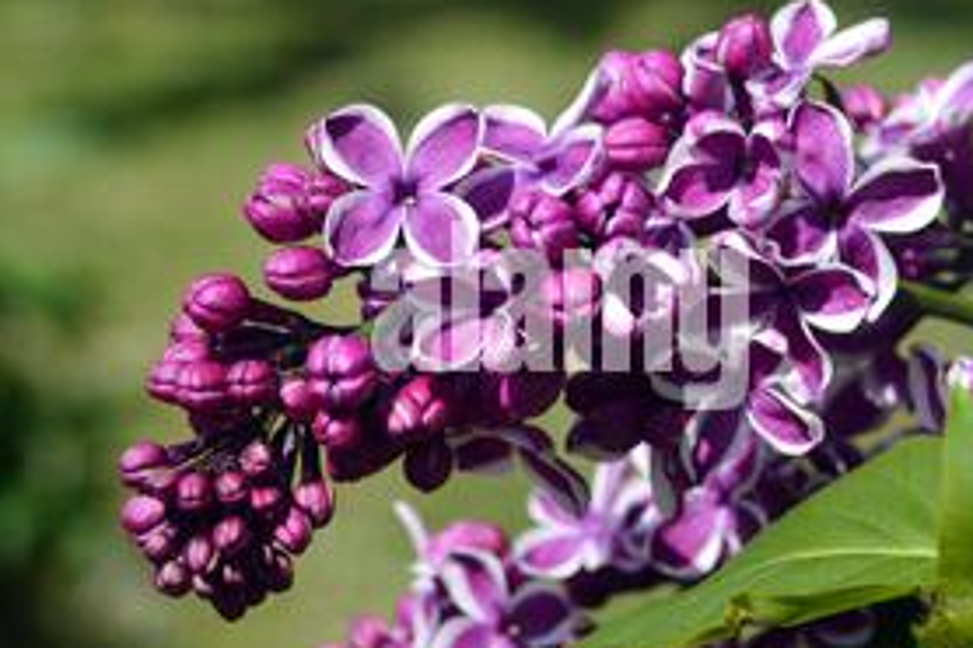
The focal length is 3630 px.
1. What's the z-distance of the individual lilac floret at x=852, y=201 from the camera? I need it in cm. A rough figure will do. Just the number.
41
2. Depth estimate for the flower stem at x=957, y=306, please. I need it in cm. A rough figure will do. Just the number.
43
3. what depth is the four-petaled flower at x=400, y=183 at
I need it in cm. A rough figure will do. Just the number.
40
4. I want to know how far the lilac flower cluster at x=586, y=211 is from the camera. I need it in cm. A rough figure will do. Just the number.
40
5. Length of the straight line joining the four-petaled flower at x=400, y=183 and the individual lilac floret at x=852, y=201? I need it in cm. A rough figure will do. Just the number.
5
